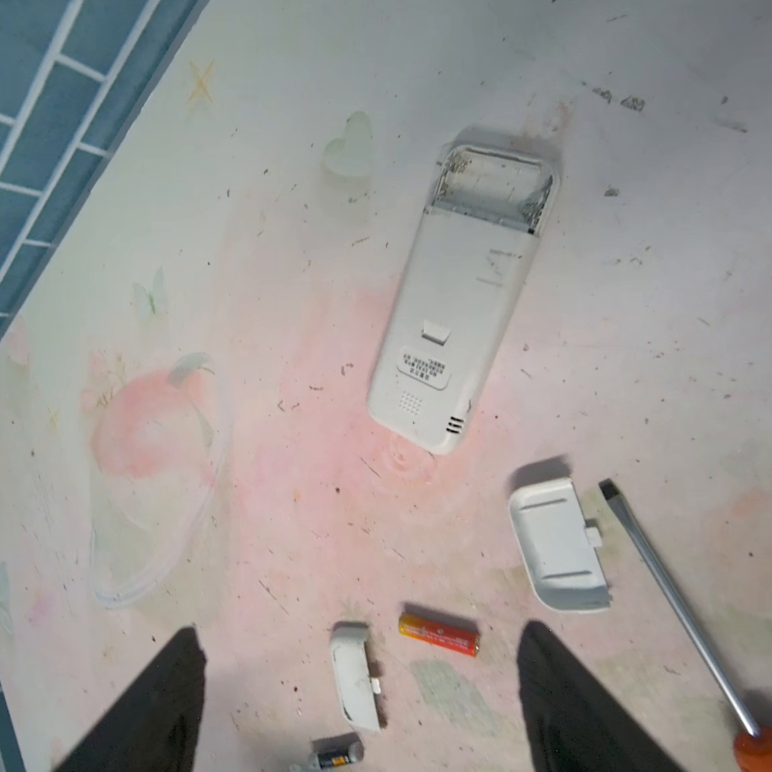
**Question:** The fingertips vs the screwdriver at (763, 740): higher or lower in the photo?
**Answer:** higher

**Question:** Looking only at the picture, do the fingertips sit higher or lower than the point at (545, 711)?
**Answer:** higher

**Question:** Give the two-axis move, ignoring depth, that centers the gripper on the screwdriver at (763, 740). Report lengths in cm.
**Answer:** 15.6 cm right, then 9.9 cm down

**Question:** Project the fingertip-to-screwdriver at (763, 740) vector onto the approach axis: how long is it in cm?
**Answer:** 3.3 cm

